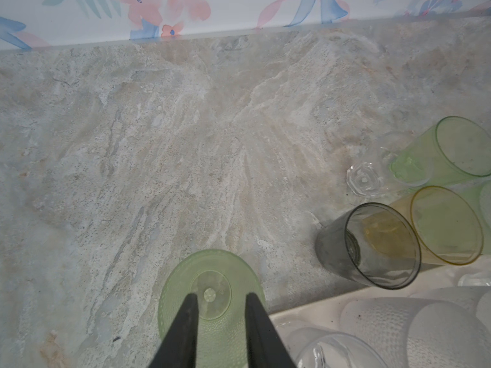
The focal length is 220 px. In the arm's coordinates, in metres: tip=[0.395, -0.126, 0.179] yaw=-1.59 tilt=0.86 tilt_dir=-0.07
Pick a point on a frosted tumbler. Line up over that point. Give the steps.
Frosted tumbler: pixel (422, 333)
Going straight down, the gripper lands at: (216, 293)
Offset right in the image ≈ 0.152 m
Offset up in the image ≈ -0.026 m
Image right, in the arm's axes = (cos(yaw), sin(yaw)) = (cos(-1.59), sin(-1.59)) = (-0.019, -1.000)
Image up, in the arm's axes = (-sin(yaw), cos(yaw)) = (1.000, -0.019)
Move = offset right × image right + offset up × image up = 0.152 × (-0.019, -1.000) + (-0.026) × (1.000, -0.019) = (-0.029, -0.152) m
New position = tip + move = (0.395, -0.126) + (-0.029, -0.152) = (0.366, -0.278) m
Distance to move = √((-0.029)² + (-0.152)²) = 0.155 m
Lined up already (within 0.02 m)? 0.155 ≥ 0.02, so no
